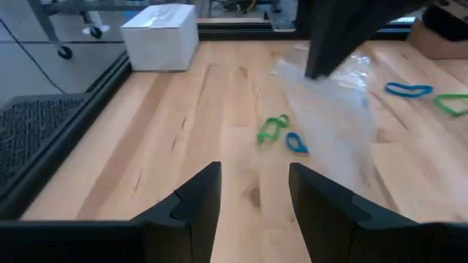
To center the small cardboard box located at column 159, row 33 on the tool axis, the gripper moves 6 inches to the left and 3 inches up.
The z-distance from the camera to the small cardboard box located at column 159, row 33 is 16 inches.
